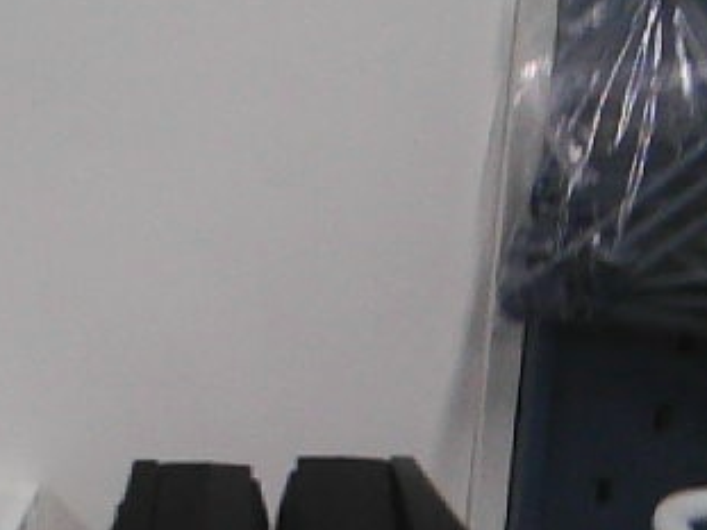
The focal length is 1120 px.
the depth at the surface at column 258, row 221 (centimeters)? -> approx. 78.4 cm
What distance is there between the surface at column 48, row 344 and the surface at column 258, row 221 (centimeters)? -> approx. 17.3 cm
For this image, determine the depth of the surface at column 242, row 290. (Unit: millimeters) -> approx. 792 mm
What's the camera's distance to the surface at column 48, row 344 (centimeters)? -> approx. 78.8 cm
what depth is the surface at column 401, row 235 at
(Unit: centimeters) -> approx. 79.4 cm
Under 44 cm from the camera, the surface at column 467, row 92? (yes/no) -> no
